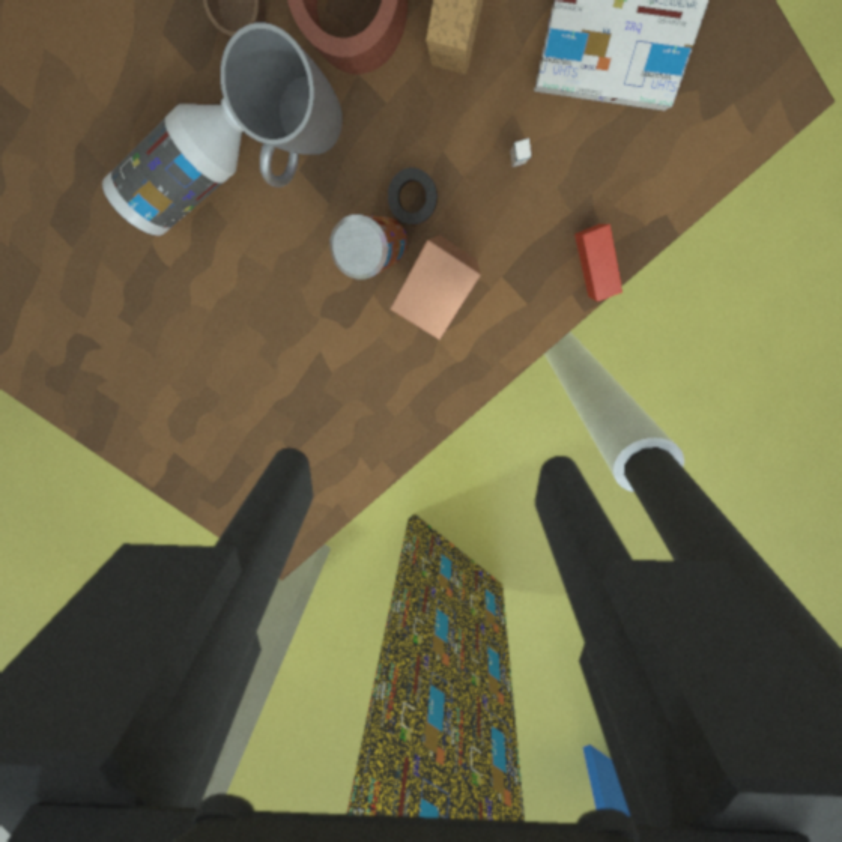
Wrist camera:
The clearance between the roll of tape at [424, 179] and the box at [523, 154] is 8.3 cm.
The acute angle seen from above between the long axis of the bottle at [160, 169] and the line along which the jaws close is 32°.
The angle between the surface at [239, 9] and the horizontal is 0°.
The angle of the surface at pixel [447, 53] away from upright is 0°.
